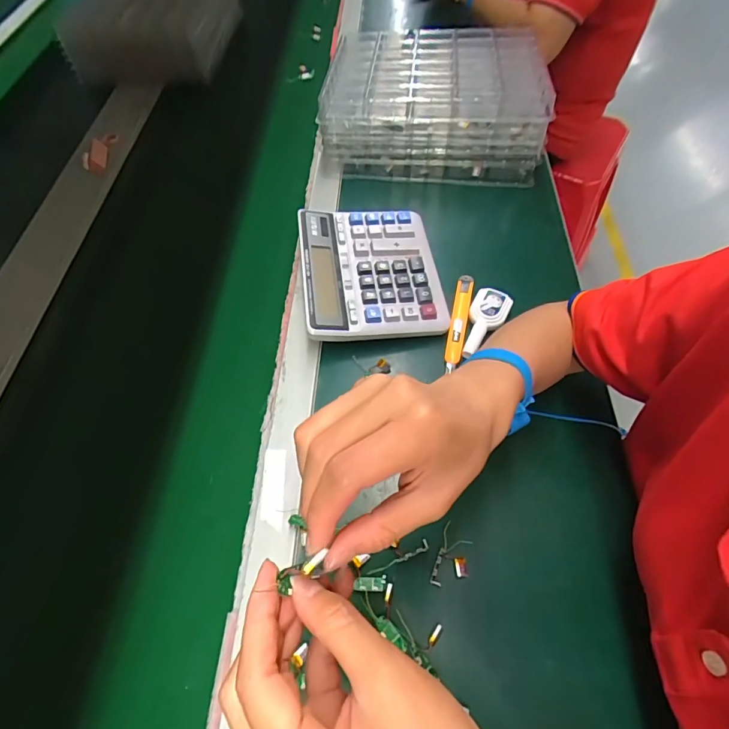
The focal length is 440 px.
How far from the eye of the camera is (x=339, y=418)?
212 mm

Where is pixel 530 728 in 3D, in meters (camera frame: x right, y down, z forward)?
(0.117, 0.256, 0.307)

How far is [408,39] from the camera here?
63.5cm

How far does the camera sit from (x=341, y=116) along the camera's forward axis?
1.839ft

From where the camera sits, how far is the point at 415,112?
551 millimetres

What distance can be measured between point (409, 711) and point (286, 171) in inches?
43.01

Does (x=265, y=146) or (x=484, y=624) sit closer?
(x=484, y=624)

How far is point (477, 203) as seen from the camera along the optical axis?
0.61 metres

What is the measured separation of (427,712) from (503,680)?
0.668ft

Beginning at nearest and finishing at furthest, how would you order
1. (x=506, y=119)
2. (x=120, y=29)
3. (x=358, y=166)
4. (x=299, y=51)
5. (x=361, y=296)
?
(x=361, y=296), (x=506, y=119), (x=358, y=166), (x=120, y=29), (x=299, y=51)

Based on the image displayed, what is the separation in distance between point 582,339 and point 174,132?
94.3 centimetres

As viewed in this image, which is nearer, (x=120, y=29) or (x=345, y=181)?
(x=345, y=181)

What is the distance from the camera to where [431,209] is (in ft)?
2.05

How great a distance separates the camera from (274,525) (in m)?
0.39

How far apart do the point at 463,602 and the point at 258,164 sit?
1.01m

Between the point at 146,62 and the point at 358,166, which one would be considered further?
the point at 146,62

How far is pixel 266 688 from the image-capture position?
0.16m

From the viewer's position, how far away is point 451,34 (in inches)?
25.13

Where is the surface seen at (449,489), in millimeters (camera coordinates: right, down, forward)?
(42, 62, 215)

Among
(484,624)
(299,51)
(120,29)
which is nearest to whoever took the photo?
(484,624)

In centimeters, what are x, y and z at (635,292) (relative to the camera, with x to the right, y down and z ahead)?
(20.0, -5.3, 32.2)

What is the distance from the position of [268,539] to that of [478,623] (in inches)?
7.27

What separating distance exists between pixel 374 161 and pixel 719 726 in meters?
0.62
